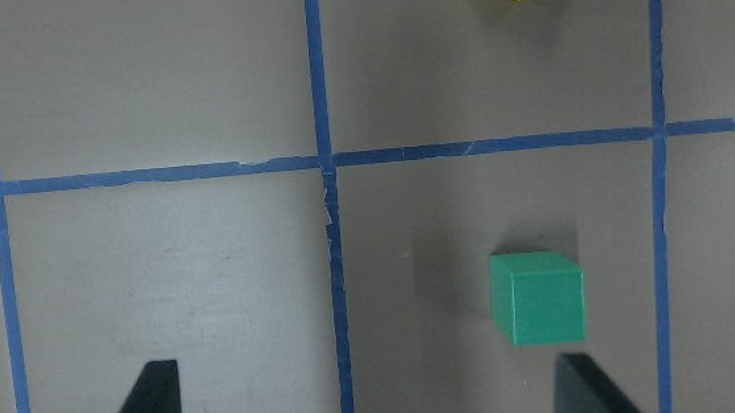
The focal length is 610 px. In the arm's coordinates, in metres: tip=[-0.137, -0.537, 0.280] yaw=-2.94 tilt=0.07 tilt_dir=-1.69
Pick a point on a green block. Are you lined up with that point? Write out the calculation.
Green block: at (537, 286)
Spot straight below the gripper: (326, 212)
Gap right in the picture ≈ 0.136 m
Gap up in the picture ≈ -0.046 m
Picture right, in the arm's axes = (cos(yaw), sin(yaw)) = (cos(-2.94), sin(-2.94)) = (-0.980, -0.200)
Picture up, in the arm's axes = (-sin(yaw), cos(yaw)) = (0.200, -0.980)
Move = gap right * picture right + gap up * picture up = 0.136 * (-0.980, -0.200) + (-0.046) * (0.200, -0.980) = (-0.142, 0.018) m
New position = tip + move = (-0.137, -0.537) + (-0.142, 0.018) = (-0.279, -0.519) m
Length of the move = sqrt((-0.142)^2 + 0.018^2) = 0.143 m
Lined up (within 0.02 m)? 0.143 >= 0.02, so no
